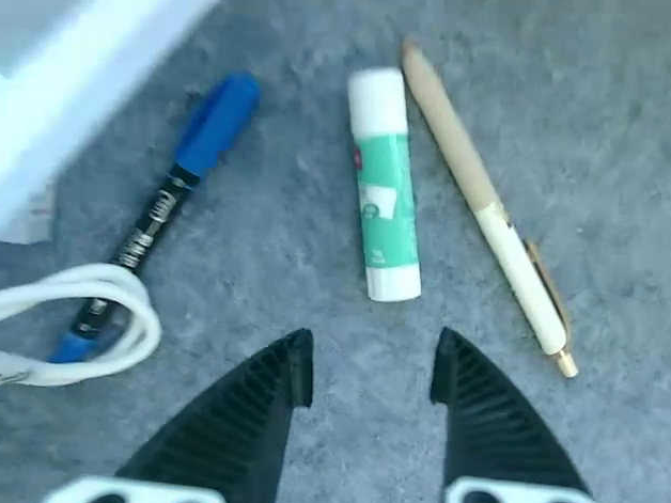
### Can you measure the spot at (x=219, y=433) to the glue stick seen at (x=384, y=184)? In meters, please.
0.103 m

### Tell me the distance from the viewpoint to the glue stick seen at (x=384, y=184). In meters, please.
0.167 m

### If you measured from the camera, would the spot at (x=149, y=362) or the spot at (x=219, y=433) be closer?
the spot at (x=219, y=433)

